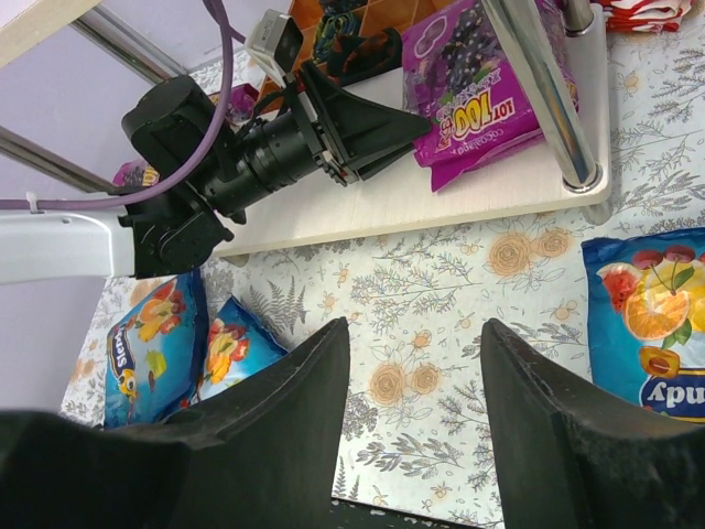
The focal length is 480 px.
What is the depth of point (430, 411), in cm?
43.3
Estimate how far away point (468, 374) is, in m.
0.43
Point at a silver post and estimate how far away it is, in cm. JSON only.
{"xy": [530, 66], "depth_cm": 26.1}
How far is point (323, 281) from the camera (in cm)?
55.8
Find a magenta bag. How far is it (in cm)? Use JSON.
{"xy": [465, 94], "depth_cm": 38.1}
